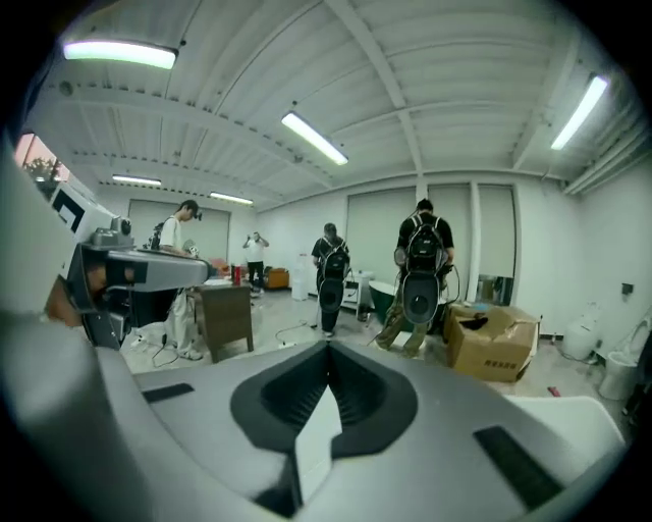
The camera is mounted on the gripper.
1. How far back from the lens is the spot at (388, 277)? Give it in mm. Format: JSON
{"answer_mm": 3237}
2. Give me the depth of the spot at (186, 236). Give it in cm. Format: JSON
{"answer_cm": 399}
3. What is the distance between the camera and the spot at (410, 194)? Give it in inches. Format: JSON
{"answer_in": 113}
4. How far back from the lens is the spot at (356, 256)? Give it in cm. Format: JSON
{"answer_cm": 369}
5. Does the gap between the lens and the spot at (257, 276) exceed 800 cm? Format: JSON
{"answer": false}
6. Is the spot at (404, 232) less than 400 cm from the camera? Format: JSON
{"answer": true}
